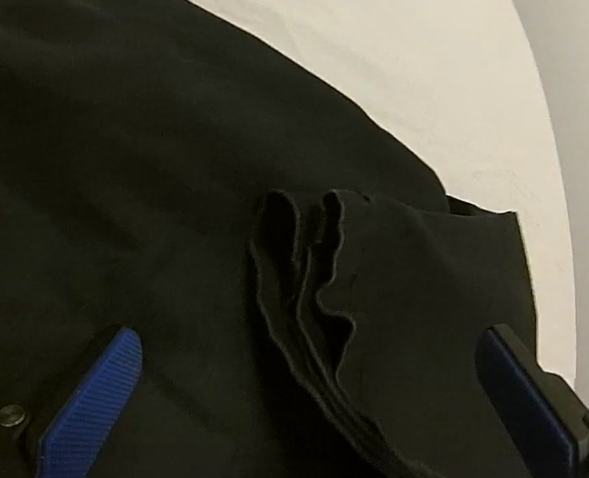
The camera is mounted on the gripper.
So how far is point (227, 444) from point (56, 161)?
A) 10.1cm B) 33.0cm C) 18.2cm
A
How far from point (575, 39) is point (393, 248)?
A) 149.0cm B) 267.5cm C) 46.2cm D) 83.0cm
A
Report the point-to-point distance between point (388, 101) and point (285, 67).
A) 9.5cm B) 15.9cm
A
Distance of point (575, 39) from the lens?
A) 111.4cm B) 197.4cm
A
I want to know how far point (393, 248) is from the camera.
A) 10.6cm B) 17.9cm C) 30.1cm D) 6.3cm
B
Going by depth from the camera, is point (227, 444) the nearer one relative to point (56, 161)?
A) Yes B) No
B
Let me know the depth of point (285, 67).
A) 16.1cm B) 9.6cm
A
